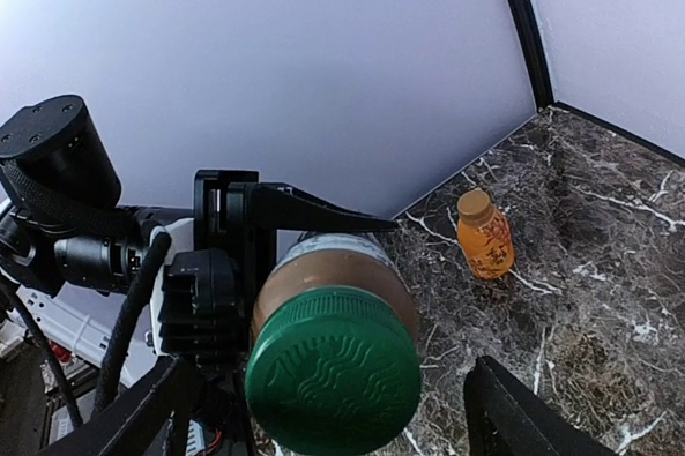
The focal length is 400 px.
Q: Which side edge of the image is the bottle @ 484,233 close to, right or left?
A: Right
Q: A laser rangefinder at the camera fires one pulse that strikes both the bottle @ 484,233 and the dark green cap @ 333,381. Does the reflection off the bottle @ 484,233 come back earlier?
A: No
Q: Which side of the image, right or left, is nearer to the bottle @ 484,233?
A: Right
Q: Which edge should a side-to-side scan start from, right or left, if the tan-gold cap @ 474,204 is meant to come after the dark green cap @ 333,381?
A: Left
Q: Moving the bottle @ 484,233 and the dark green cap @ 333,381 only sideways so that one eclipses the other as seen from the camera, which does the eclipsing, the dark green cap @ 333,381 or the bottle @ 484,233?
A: The dark green cap
